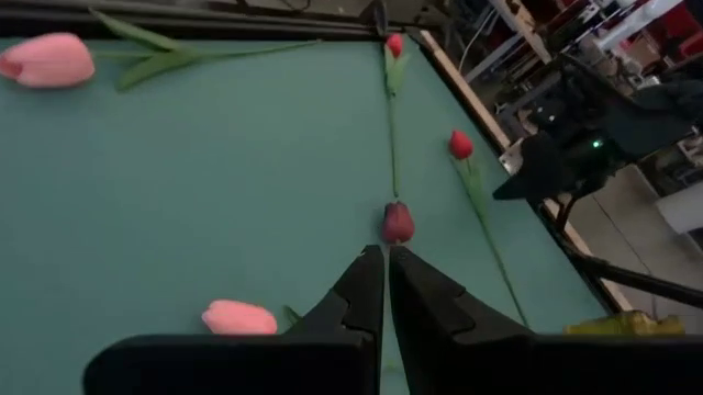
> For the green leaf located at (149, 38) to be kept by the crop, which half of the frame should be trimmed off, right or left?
right
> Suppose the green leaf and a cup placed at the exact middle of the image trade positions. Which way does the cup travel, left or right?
left
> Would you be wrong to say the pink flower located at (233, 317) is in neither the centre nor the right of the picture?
no
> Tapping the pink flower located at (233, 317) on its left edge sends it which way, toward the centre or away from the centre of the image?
toward the centre
